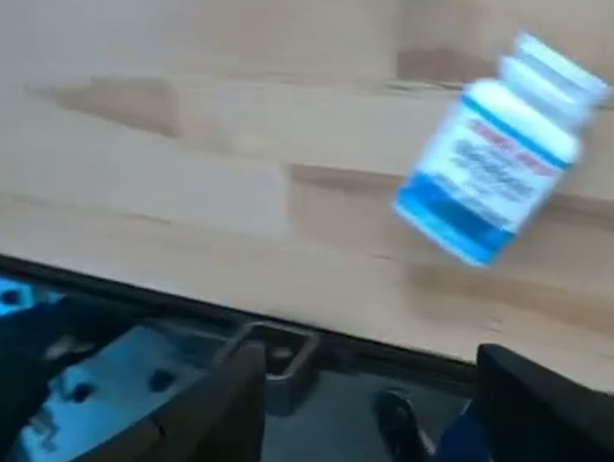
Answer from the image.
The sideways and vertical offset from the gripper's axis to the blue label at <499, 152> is 2.1 inches to the right and 1.2 inches up.
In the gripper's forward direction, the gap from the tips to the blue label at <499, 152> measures 4.2 inches.
